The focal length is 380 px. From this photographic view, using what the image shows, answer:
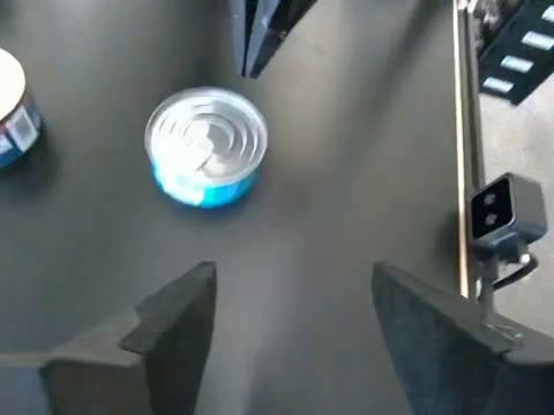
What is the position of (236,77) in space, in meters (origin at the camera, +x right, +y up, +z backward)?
(-0.038, 0.119, -0.342)

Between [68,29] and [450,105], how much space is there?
0.372m

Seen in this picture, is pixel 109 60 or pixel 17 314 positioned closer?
pixel 17 314

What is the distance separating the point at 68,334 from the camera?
0.221m

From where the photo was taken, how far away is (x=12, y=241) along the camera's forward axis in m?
0.240

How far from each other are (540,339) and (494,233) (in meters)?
0.241

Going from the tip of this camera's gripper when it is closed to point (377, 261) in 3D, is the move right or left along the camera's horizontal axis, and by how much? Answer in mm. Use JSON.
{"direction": "right", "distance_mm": 70}

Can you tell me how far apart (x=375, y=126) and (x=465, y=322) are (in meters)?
0.299

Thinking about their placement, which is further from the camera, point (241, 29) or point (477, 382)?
point (241, 29)

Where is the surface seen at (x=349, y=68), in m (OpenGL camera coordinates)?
(0.071, 0.139, -0.377)

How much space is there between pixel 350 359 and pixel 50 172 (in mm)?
250

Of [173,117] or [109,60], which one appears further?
[109,60]

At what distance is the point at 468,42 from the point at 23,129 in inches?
17.93

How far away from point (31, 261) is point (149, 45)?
218mm

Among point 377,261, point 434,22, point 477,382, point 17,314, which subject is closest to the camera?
point 477,382

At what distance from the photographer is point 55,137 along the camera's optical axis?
0.919ft

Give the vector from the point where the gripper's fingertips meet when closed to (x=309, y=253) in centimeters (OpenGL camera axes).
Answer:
(1.8, -1.3, -16.7)

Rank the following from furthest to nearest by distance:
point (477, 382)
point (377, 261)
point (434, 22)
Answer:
point (434, 22), point (377, 261), point (477, 382)

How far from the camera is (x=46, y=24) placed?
33.1cm

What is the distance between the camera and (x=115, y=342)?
5.9 cm

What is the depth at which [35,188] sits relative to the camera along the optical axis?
0.849 feet

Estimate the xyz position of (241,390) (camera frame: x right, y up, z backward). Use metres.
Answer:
(-0.022, -0.112, -0.226)

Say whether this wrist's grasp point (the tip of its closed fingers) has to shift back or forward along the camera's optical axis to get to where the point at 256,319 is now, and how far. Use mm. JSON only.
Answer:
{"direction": "forward", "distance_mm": 137}

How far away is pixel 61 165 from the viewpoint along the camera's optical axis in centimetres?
27.1

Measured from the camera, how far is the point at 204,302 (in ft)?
0.291

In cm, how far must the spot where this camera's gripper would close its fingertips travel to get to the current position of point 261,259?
15.9

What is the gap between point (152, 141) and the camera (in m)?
0.255
